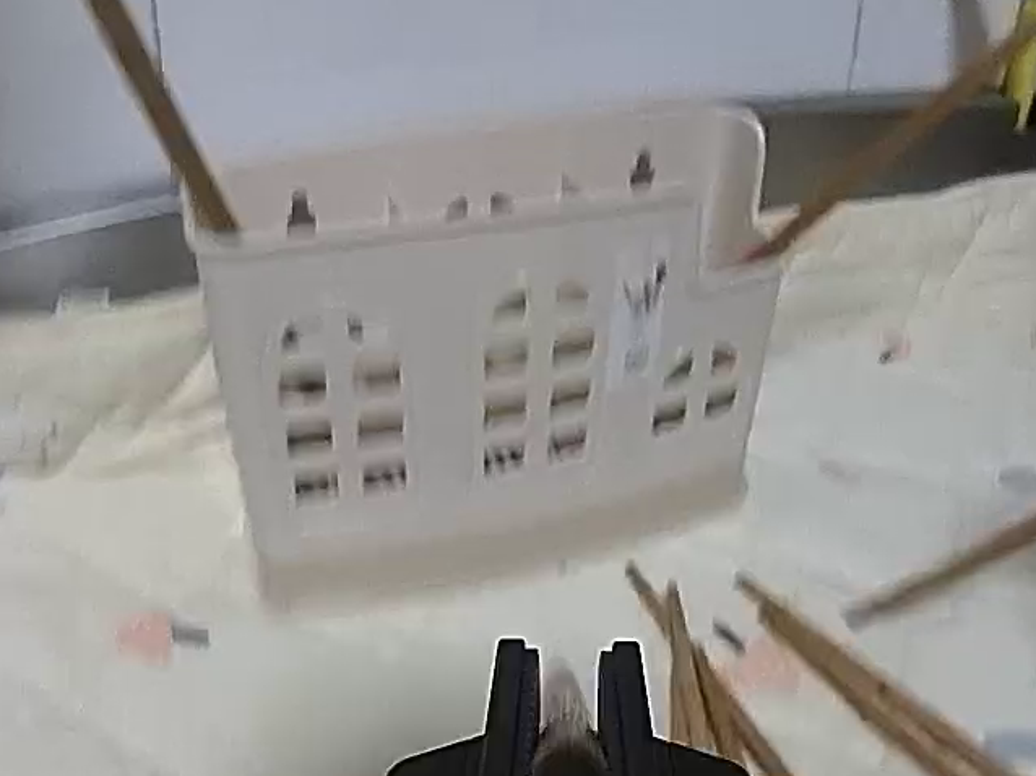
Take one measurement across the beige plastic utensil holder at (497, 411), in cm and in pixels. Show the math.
Physical size: about 14.9 cm
Edge pixels: (469, 131), (535, 558)
Apparent size = sqrt((535 - 469)^2 + (558 - 131)^2) = 432 px
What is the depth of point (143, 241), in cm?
34.2
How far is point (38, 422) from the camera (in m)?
0.34
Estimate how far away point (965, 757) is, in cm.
29.0
